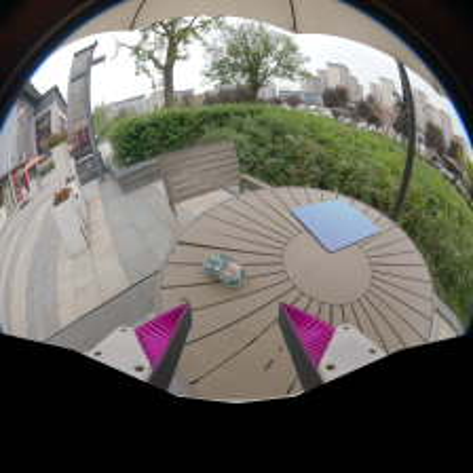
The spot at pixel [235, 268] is 2.6 centimetres above the table.
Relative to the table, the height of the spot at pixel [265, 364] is 0.0 centimetres.
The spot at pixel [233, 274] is 2.2 centimetres above the table.
